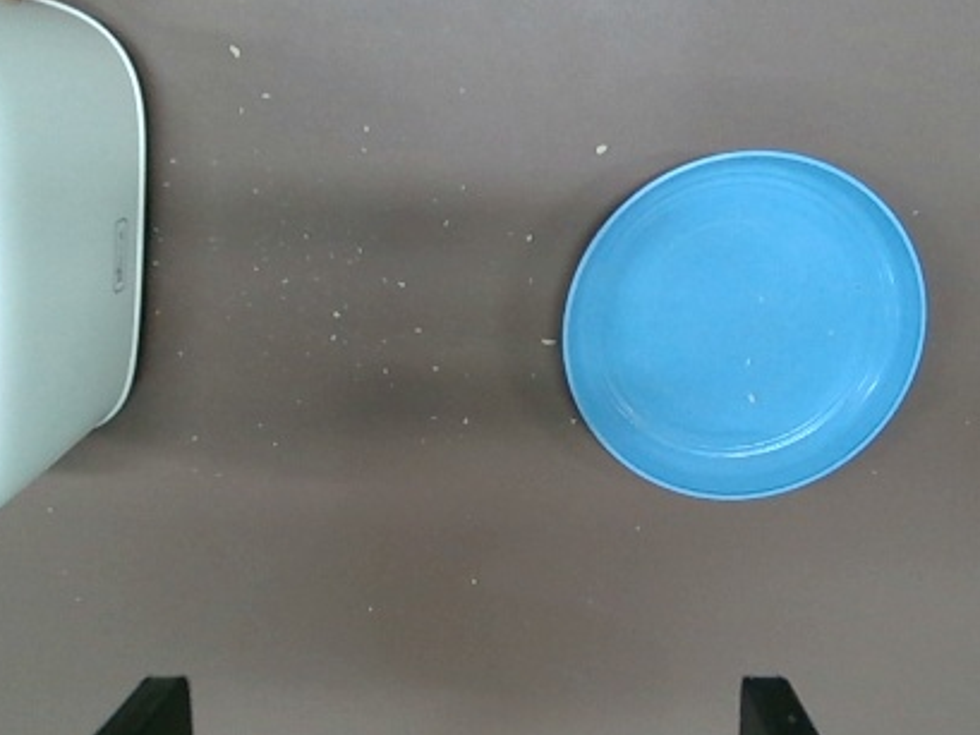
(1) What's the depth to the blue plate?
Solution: 52.0 centimetres
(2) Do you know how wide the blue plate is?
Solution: 19.8 centimetres
